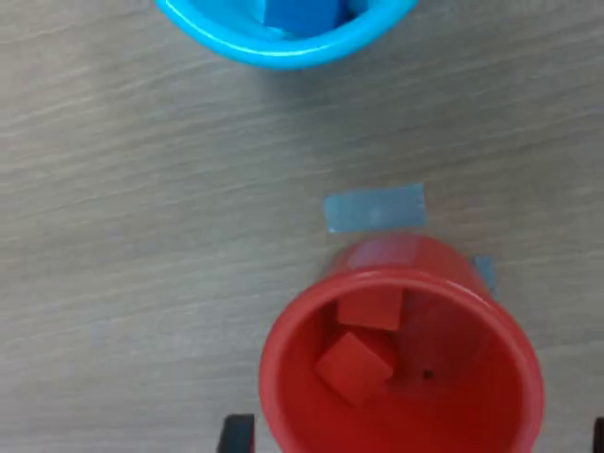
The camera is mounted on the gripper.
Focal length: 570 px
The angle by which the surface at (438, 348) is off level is 4 deg.
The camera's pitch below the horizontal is 70 deg.
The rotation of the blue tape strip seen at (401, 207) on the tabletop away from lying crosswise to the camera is 9 deg.
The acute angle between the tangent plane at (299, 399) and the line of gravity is 2 deg.
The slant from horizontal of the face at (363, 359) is 5 deg.
